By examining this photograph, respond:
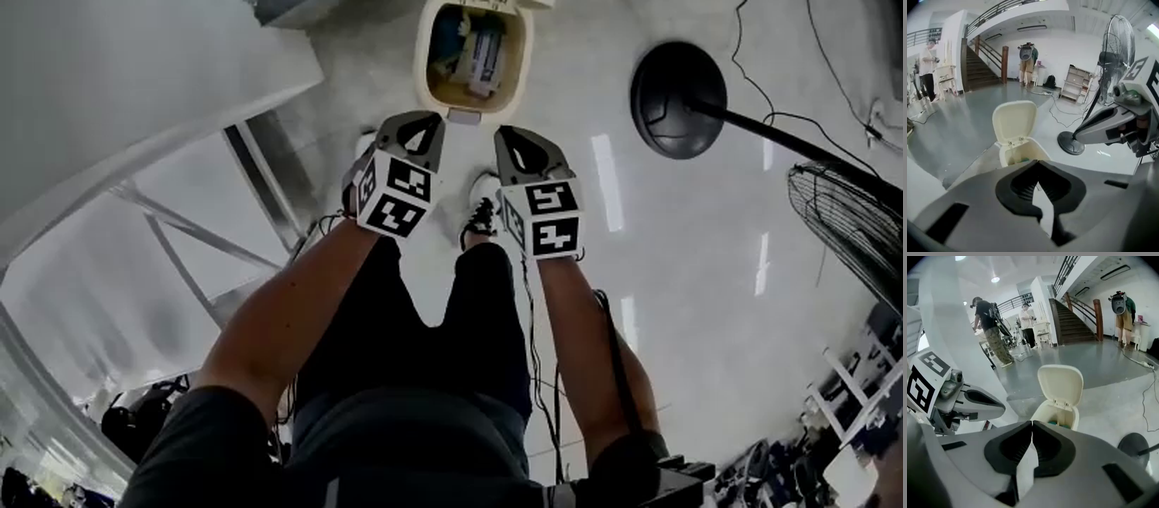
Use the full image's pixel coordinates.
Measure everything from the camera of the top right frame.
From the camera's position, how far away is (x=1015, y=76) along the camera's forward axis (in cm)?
331.7

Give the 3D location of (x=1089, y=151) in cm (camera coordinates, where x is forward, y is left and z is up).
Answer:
(81.8, -75.2, -35.9)

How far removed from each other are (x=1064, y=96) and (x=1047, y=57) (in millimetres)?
1773

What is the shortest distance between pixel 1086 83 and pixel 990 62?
5.378 meters

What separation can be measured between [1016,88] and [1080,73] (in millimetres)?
2358

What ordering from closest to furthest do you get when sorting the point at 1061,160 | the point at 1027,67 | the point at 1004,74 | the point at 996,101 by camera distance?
the point at 1061,160, the point at 996,101, the point at 1027,67, the point at 1004,74

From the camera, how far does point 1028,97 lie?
138.5 cm

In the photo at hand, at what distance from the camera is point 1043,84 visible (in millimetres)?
2848

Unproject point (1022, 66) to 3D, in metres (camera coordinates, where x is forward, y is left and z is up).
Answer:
(1.817, 0.324, 1.767)

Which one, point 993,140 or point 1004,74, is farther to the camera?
point 1004,74

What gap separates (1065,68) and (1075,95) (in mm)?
1158

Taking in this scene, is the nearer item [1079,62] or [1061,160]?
[1061,160]

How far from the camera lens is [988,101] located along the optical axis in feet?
3.471

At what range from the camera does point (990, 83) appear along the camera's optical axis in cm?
203.5

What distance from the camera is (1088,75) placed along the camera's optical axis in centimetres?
192.9

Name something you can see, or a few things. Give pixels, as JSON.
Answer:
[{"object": "bin", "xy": [1020, 151]}]

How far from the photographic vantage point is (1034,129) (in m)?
1.076

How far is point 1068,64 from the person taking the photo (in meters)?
2.074
